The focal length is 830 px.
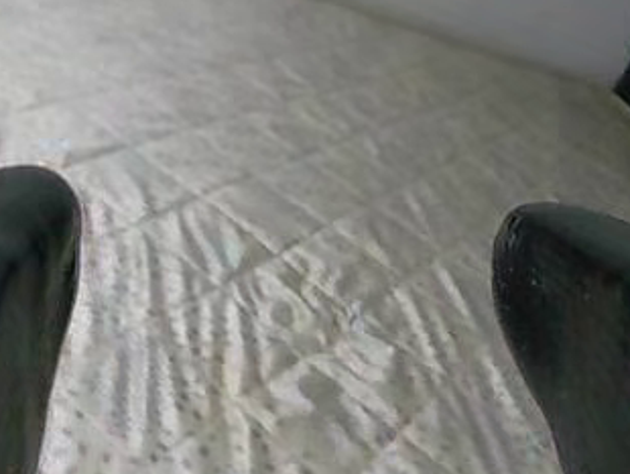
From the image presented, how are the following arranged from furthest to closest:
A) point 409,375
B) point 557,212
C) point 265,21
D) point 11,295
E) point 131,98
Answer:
1. point 265,21
2. point 131,98
3. point 409,375
4. point 557,212
5. point 11,295

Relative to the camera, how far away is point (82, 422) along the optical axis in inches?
21.16

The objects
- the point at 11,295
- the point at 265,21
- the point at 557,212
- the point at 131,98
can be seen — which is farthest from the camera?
the point at 265,21

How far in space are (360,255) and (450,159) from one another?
33.7 centimetres

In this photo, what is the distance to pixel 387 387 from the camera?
27.30 inches

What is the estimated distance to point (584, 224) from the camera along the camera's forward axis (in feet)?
0.30

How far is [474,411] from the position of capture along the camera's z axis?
2.343ft

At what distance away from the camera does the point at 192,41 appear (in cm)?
108.4

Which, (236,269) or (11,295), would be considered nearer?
(11,295)

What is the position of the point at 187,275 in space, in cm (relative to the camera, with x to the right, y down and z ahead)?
(-10.8, 3.2, 69.8)

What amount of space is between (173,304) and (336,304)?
16.0cm

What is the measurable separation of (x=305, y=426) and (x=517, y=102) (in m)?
0.97

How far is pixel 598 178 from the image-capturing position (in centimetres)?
131.1

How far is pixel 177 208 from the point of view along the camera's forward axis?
2.521 feet

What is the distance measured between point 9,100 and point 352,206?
37.7 centimetres

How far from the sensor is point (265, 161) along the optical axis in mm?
908

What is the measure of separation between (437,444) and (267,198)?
306 mm

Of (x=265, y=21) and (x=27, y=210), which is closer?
(x=27, y=210)

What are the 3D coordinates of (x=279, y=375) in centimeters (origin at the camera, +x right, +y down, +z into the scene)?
(-2.9, 10.6, 65.0)

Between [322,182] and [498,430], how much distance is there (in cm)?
33.7

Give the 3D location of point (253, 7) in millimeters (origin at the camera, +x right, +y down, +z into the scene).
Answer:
(-99, -365, 1288)

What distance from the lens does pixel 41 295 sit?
84mm

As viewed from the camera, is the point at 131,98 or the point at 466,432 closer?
the point at 466,432
